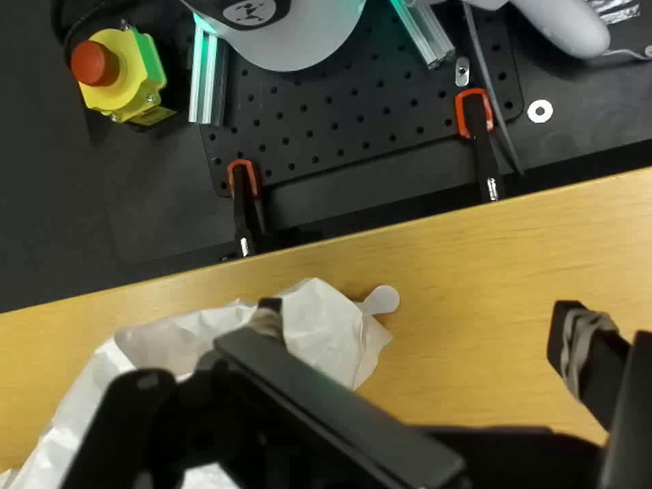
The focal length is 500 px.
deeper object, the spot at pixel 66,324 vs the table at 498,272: spot at pixel 66,324
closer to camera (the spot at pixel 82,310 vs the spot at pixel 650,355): spot at pixel 650,355
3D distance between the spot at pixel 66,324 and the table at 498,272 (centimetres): 35.4
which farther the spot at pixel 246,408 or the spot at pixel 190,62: spot at pixel 190,62
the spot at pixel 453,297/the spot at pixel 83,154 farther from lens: spot at pixel 83,154
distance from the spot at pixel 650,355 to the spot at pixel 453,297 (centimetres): 21.4
